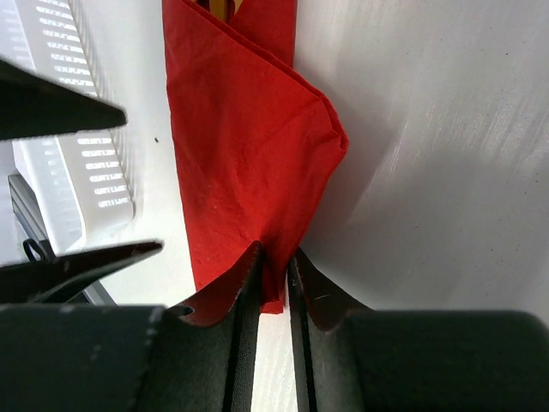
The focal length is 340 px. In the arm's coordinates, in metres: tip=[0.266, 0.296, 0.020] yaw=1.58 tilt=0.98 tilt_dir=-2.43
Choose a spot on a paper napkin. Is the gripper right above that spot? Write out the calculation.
Paper napkin: pixel (231, 146)
Spot straight below the gripper: (275, 246)
Error right in the picture ~ -0.026 m
Error up in the picture ~ 0.043 m
Picture right, in the arm's axes = (cos(yaw), sin(yaw)) = (cos(1.58), sin(1.58)) = (-0.009, 1.000)
Picture up, in the arm's axes = (-sin(yaw), cos(yaw)) = (-1.000, -0.009)
Move = error right * picture right + error up * picture up = -0.026 * (-0.009, 1.000) + 0.043 * (-1.000, -0.009) = (-0.043, -0.026) m
Target = tip + move = (0.266, 0.296) + (-0.043, -0.026) = (0.223, 0.270) m
Length of the move = sqrt((-0.043)**2 + (-0.026)**2) = 0.050 m
Lined up (within 0.02 m)? 0.050 >= 0.02, so no
